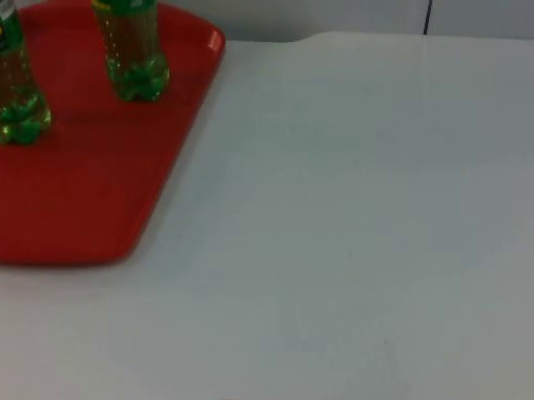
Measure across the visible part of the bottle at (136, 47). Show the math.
Actual span: about 5.2 cm
Endpoints: (106, 53), (159, 43)
Span in pixels = sqrt((159 - 106)^2 + (53 - 43)^2) = 54 px
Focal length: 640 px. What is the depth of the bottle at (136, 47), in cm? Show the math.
Distance = focal length * actual span / span in pixels = 640 * 5.2 / 54 = 61.6 cm
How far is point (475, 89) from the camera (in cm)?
65.9
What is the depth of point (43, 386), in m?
0.443
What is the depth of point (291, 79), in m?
0.676
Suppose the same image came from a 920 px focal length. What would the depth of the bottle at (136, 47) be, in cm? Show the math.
Distance = focal length * actual span / span in pixels = 920 * 5.2 / 54 = 88.6 cm
